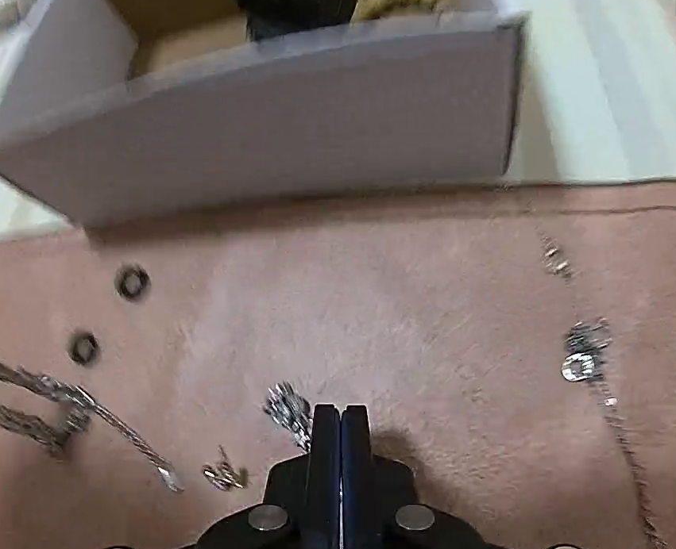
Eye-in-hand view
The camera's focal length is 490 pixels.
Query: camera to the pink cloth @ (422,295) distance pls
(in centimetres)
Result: 15.4
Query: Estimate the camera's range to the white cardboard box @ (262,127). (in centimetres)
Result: 13.7
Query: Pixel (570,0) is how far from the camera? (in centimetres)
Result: 18.5
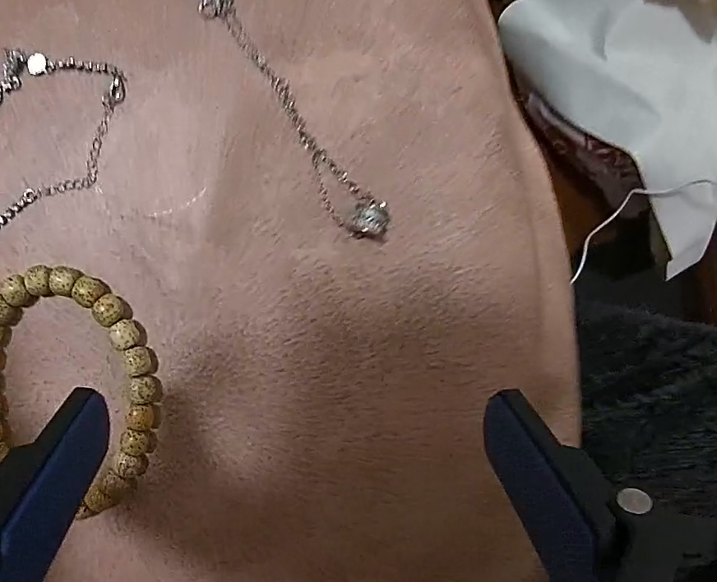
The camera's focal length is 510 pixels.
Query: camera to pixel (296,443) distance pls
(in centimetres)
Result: 15.5
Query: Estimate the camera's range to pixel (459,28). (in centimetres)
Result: 16.3
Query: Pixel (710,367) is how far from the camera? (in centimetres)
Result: 17.4
